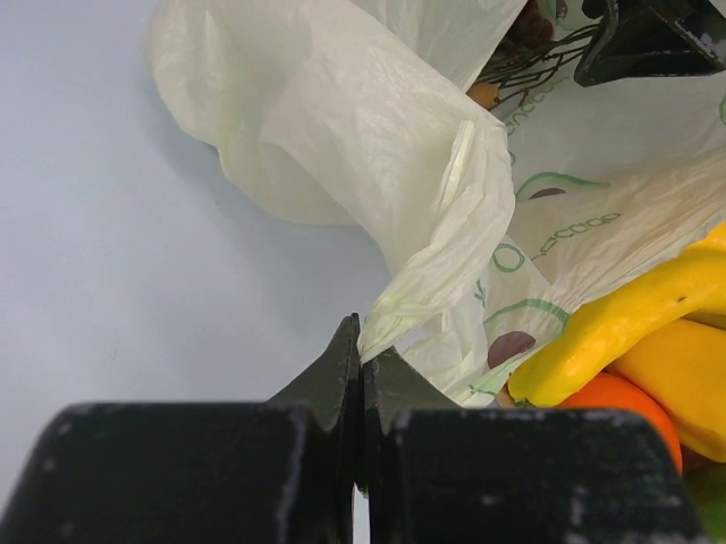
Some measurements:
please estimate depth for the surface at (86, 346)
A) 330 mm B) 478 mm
A)

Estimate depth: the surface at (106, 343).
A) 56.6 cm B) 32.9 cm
B)

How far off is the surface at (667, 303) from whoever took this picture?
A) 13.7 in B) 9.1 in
B)

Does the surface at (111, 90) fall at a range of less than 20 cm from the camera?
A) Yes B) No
B)

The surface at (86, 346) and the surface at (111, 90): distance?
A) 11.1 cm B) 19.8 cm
B)

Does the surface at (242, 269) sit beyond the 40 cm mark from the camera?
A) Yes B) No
B)

